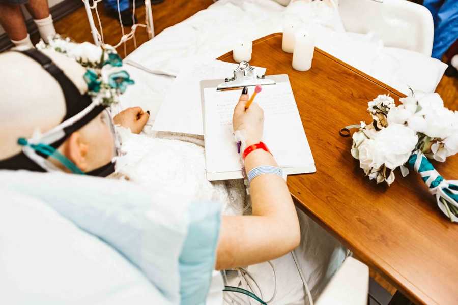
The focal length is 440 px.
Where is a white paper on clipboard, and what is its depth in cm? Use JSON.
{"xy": [274, 131], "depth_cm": 95.7}
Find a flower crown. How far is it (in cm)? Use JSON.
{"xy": [95, 67], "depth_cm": 72.7}
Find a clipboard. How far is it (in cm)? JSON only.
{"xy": [239, 83], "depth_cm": 107.2}
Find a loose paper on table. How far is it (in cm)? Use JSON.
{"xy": [189, 97], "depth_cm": 107.6}
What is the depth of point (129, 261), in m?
0.634
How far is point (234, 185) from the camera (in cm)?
94.6
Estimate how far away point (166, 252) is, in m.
0.618
